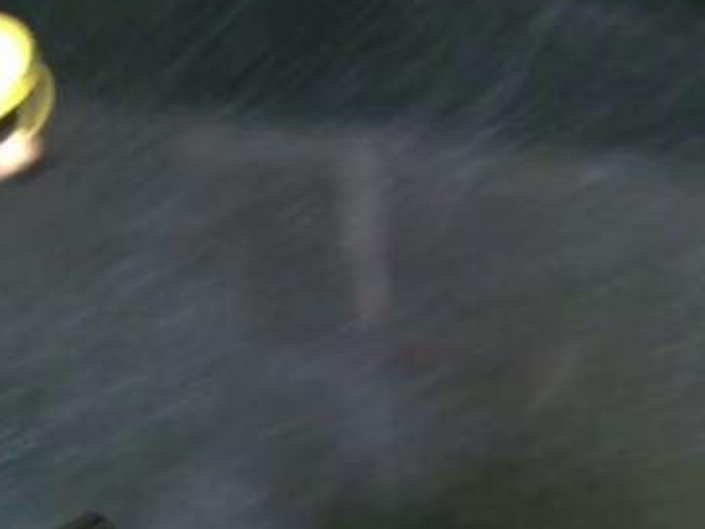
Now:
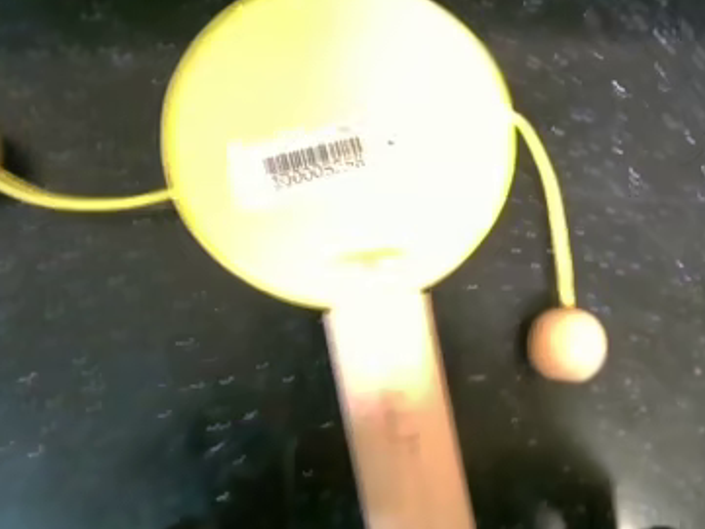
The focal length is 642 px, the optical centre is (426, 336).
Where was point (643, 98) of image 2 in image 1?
[109, 93]
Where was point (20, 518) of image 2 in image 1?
out of view
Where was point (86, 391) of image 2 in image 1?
out of view
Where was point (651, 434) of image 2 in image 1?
[53, 217]
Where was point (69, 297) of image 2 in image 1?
out of view
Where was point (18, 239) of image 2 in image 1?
out of view
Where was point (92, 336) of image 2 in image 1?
out of view
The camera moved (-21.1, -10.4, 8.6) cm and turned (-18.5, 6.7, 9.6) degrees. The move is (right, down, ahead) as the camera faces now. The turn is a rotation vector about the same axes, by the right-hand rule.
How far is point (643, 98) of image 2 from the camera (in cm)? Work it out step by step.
Match in image 1: (109, 93)
Lens distortion: small
Corrected for the turn = (109, 93) rotated by (18.5, -6.7, -9.6) degrees = (-136, -135)
Parallax in x = -136 - 643 = -779 px
Pixels from centre = -136 - 426 = -562 px
Depth = (focal length × move right - pixels from centre × move ahead) / parallax = (642 × (-21.1) - (-562) × 8.6) / (-779) = (-13546.2 - (-4833.2)) / (-779) = -8713 / (-779) = 11.2 cm
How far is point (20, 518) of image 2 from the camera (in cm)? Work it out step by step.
Match in image 1: out of view, so can't triangulate
Depth by eye ≈ 9.8 cm
